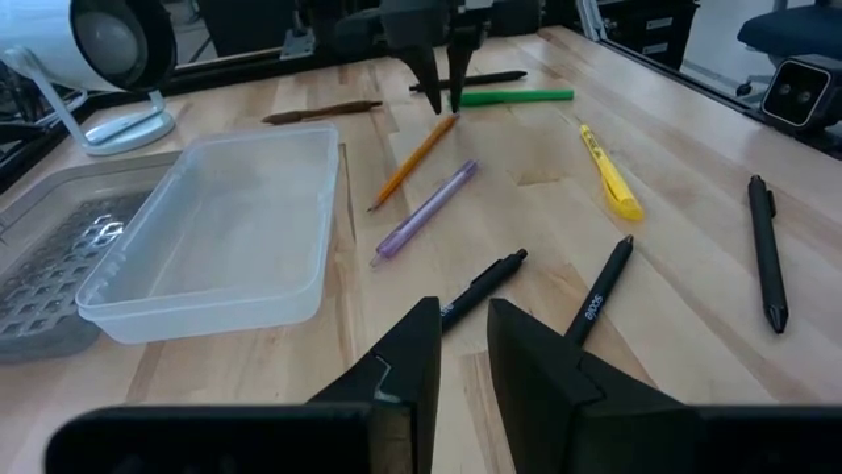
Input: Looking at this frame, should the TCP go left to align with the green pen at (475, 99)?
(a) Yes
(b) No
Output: b
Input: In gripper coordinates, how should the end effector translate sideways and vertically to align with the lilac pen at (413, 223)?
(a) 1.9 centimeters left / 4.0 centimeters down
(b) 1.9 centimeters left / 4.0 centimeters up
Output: a
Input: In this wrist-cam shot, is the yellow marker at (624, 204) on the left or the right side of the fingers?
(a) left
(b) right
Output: b
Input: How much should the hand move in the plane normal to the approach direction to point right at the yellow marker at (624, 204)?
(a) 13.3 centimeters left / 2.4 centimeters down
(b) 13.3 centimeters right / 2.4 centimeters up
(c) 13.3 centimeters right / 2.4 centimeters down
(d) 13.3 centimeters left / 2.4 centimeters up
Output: c
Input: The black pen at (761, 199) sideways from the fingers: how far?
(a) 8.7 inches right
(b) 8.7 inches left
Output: a
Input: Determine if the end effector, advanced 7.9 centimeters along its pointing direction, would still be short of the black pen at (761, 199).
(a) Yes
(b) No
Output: a
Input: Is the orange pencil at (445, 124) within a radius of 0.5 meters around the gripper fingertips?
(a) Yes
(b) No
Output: a
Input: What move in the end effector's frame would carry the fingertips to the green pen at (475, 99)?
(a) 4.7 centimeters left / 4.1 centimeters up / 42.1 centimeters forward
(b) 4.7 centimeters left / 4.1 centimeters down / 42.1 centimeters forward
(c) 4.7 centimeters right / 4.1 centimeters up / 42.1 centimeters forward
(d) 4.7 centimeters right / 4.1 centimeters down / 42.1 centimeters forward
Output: c
